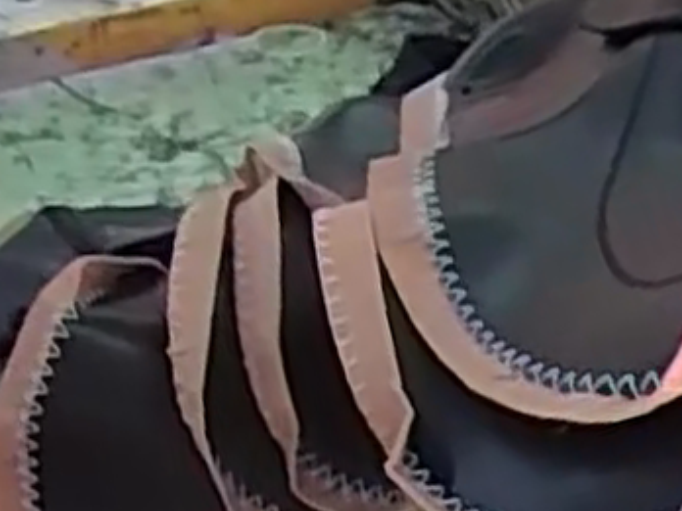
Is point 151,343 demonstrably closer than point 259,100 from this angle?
Yes

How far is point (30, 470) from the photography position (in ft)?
1.431

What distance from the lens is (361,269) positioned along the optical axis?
0.366m

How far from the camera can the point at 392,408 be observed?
0.336 meters

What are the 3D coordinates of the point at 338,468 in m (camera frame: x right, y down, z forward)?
(-0.001, 0.062, 0.411)

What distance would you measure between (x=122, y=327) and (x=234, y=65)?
1.472ft

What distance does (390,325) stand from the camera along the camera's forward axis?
34.8 cm

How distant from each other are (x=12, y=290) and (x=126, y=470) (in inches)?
9.54

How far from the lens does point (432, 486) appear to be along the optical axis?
0.331 m

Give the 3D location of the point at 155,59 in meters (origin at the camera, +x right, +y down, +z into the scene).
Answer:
(-0.111, -0.117, 0.850)

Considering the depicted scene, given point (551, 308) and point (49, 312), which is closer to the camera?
point (551, 308)

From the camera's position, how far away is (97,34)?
86.0 cm

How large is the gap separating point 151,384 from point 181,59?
0.438m

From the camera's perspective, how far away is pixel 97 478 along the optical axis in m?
0.439

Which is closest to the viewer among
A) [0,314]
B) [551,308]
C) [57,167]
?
[551,308]

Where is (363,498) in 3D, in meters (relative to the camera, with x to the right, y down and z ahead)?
(0.006, 0.070, 0.408)

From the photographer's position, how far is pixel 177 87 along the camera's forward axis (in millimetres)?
838

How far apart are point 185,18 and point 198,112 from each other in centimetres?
7.4

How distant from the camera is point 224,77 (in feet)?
2.817

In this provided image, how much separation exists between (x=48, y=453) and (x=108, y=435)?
0.019 metres

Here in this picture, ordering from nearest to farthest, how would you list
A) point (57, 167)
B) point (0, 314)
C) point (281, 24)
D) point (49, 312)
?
point (49, 312) < point (0, 314) < point (57, 167) < point (281, 24)

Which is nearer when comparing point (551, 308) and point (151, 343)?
point (551, 308)

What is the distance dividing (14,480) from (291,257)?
110 millimetres
